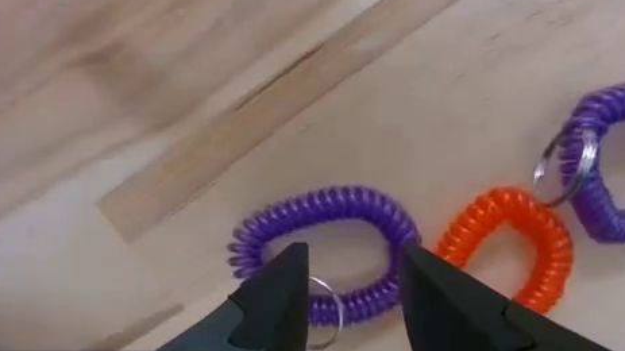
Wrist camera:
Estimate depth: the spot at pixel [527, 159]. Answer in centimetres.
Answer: 14.0 centimetres
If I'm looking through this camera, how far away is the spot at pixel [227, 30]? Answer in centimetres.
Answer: 12.7 centimetres
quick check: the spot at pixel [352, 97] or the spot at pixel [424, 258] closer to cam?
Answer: the spot at pixel [424, 258]
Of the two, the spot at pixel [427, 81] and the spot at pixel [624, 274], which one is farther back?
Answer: the spot at pixel [624, 274]
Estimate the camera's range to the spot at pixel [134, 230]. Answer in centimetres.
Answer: 14.5 centimetres
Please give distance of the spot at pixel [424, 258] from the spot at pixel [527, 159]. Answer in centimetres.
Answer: 6.7 centimetres
